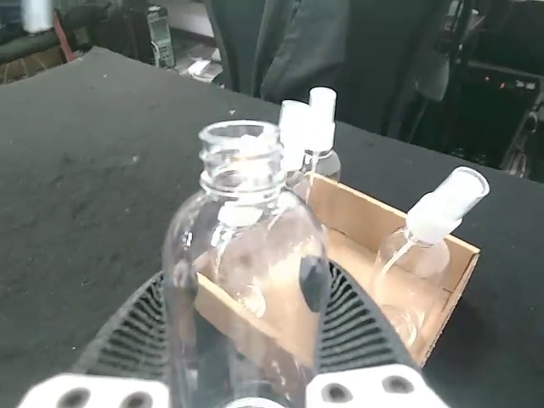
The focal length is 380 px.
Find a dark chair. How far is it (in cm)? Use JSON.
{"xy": [341, 51], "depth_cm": 66.3}
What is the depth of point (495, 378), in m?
0.249
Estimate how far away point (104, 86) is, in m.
0.534
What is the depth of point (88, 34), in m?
1.771
